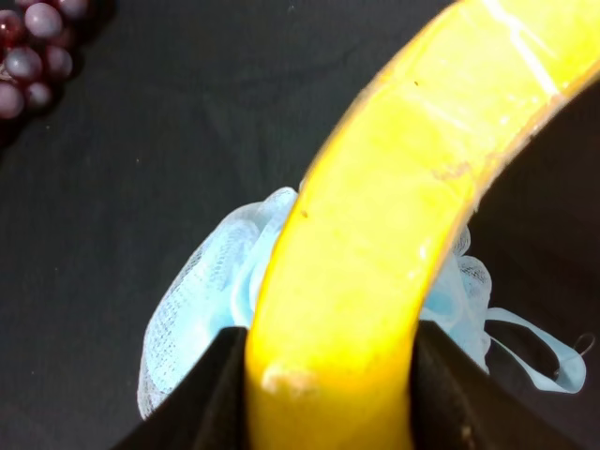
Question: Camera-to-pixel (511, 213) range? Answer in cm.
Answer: Roughly 27.7 centimetres

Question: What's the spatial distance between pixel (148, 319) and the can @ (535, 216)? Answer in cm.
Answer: Not in this picture

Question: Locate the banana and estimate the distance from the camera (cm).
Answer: (374, 234), 9.0 centimetres

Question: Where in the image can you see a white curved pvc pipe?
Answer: No white curved pvc pipe in this image

